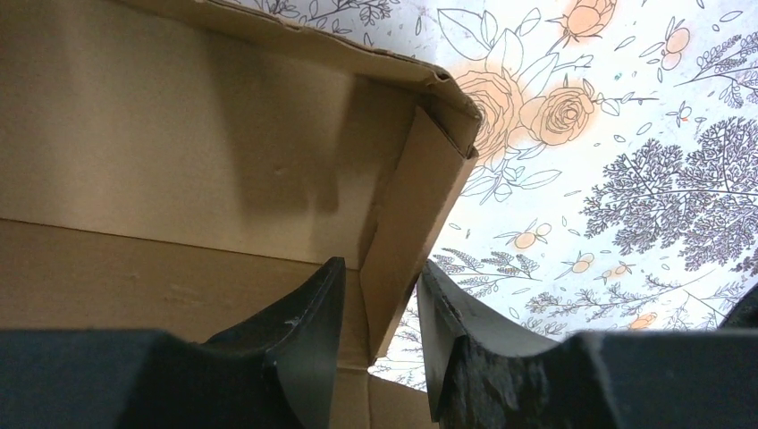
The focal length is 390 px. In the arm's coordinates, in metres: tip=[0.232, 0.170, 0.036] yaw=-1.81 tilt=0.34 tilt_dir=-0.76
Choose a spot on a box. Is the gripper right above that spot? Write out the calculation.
Box: pixel (232, 147)
Going straight down, the gripper lands at: (375, 246)
Offset right in the image: about -0.051 m
Offset up in the image: about 0.041 m
Image right, in the arm's axes = (cos(yaw), sin(yaw)) = (cos(-1.81), sin(-1.81)) = (-0.237, -0.972)
Image up, in the arm's axes = (-sin(yaw), cos(yaw)) = (0.972, -0.237)
Move = offset right * image right + offset up * image up = -0.051 * (-0.237, -0.972) + 0.041 * (0.972, -0.237) = (0.052, 0.040) m
Goal = tip + move = (0.232, 0.170) + (0.052, 0.040) = (0.284, 0.210) m
Length of the move = sqrt(0.052^2 + 0.040^2) = 0.066 m
Lined up (within 0.02 m)? 0.066 >= 0.02, so no
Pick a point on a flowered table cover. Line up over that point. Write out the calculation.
Flowered table cover: pixel (598, 236)
Going straight down, the gripper lands at: (375, 246)
Offset right in the image: about 0.129 m
Offset up in the image: about -0.029 m, ignoring height (the point only appears above the landing spot because of the viewpoint)
Image right, in the arm's axes = (cos(yaw), sin(yaw)) = (cos(-1.81), sin(-1.81)) = (-0.237, -0.972)
Image up, in the arm's axes = (-sin(yaw), cos(yaw)) = (0.972, -0.237)
Move = offset right * image right + offset up * image up = 0.129 * (-0.237, -0.972) + (-0.029) * (0.972, -0.237) = (-0.059, -0.119) m
Goal = tip + move = (0.232, 0.170) + (-0.059, -0.119) = (0.173, 0.051) m
Length of the move = sqrt((-0.059)^2 + (-0.119)^2) = 0.133 m
Lined up before the move (within 0.02 m)? 0.133 >= 0.02, so no
